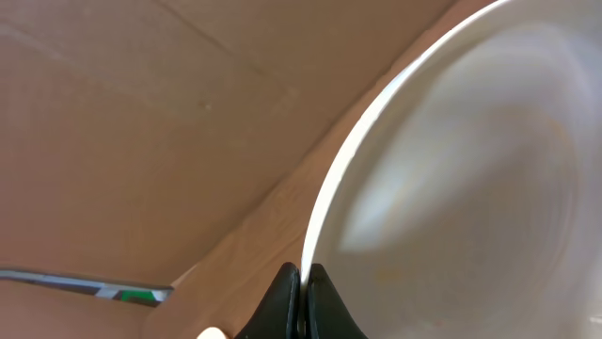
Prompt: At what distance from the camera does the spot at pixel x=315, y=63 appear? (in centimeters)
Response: About 51.0cm

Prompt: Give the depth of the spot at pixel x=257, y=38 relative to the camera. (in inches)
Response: About 18.2in

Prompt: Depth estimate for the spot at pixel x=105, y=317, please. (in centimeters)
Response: About 91.0cm

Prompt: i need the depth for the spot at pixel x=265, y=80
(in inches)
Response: About 20.1in

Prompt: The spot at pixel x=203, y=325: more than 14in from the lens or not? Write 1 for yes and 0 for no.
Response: 1

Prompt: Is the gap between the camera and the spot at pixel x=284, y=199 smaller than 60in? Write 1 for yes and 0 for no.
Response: 1

